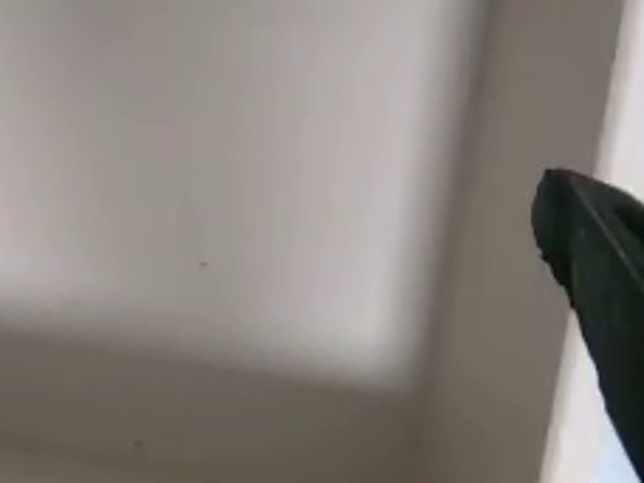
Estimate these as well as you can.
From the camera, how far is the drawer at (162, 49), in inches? 18.0 inches
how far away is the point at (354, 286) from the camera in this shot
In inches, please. 18.7 inches
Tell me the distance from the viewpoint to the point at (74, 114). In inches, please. 17.6 inches
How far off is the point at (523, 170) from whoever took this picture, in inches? 16.1 inches
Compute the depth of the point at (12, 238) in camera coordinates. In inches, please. 17.3 inches
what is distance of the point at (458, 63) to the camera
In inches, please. 18.7 inches
